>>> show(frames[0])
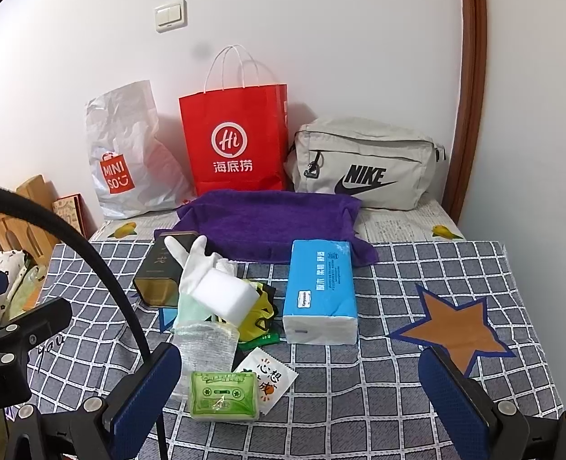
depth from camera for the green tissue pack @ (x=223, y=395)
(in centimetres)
24.5

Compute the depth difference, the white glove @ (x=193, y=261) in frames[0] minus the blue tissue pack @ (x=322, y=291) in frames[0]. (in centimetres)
6.6

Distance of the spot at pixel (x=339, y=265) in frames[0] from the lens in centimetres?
36.6

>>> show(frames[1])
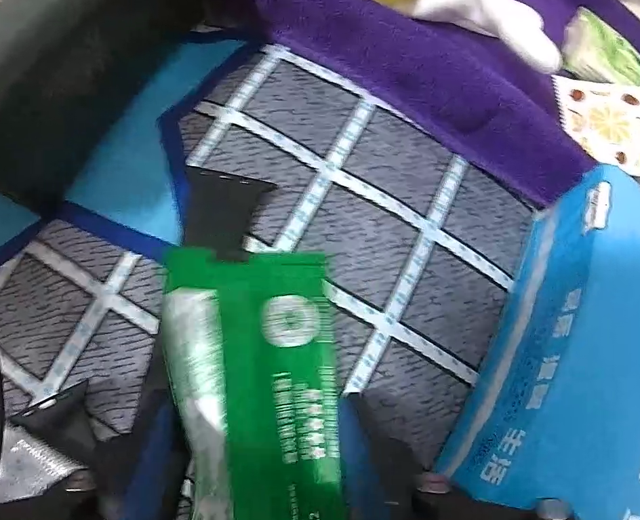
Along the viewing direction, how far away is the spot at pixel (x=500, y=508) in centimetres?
7.0

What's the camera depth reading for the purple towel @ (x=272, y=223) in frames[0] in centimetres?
57.3

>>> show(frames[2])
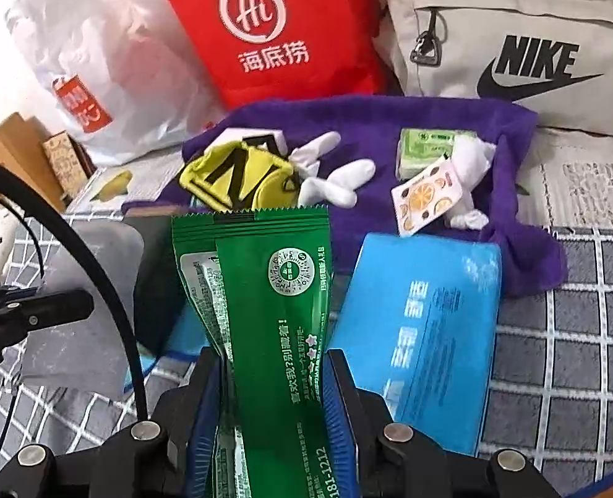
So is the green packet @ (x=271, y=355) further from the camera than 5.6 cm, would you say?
yes

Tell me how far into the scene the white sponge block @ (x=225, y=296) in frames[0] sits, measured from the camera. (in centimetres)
31.9

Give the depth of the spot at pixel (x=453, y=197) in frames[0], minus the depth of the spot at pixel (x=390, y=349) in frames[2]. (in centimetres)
55.8

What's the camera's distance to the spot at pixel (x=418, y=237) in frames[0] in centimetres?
51.7

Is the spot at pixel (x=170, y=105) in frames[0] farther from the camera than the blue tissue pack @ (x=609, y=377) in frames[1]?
yes

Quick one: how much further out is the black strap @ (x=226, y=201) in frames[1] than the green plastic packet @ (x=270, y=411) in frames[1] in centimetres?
3.0

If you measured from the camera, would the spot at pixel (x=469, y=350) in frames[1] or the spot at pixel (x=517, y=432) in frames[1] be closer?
spot at pixel (x=517, y=432) in frames[1]

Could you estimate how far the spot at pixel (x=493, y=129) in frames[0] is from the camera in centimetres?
53.4

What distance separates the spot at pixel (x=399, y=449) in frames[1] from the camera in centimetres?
9.0

